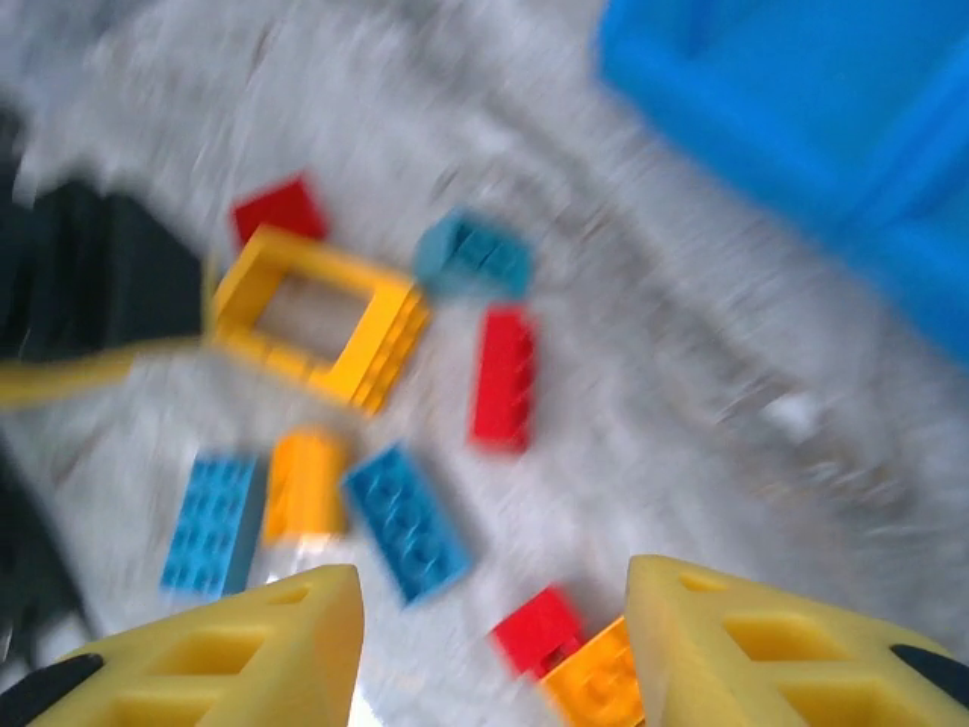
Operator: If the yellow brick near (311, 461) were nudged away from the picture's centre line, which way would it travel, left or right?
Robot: left
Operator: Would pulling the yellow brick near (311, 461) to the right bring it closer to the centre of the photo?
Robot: yes
